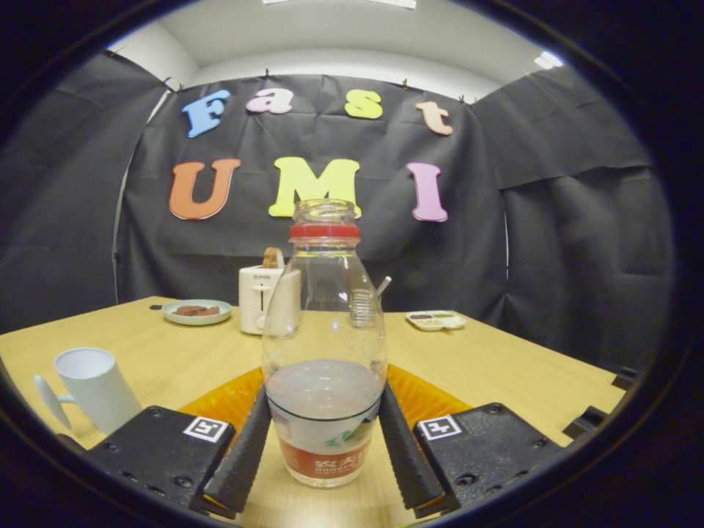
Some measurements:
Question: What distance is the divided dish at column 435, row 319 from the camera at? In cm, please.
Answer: I'd estimate 65.0 cm.

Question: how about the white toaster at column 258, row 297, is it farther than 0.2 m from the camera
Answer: yep

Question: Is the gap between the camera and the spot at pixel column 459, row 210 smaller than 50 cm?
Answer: nope

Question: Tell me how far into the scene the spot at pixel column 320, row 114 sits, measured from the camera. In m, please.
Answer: Maybe 0.917 m.

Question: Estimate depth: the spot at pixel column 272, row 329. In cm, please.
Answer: It's 9.5 cm away.

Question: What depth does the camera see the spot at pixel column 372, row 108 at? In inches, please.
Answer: Somewhere near 38.3 in.

